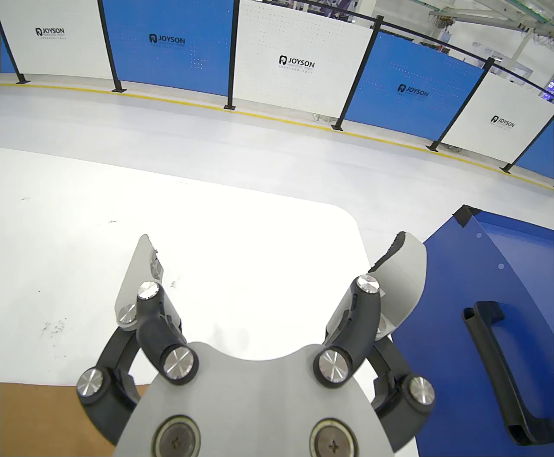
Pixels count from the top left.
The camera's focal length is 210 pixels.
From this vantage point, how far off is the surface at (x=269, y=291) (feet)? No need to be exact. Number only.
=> 1
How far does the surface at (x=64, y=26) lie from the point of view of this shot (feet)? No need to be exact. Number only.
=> 7
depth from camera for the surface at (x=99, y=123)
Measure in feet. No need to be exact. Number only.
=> 7
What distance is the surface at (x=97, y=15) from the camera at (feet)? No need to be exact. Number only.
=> 7
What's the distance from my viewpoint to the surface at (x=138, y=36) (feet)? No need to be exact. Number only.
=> 7
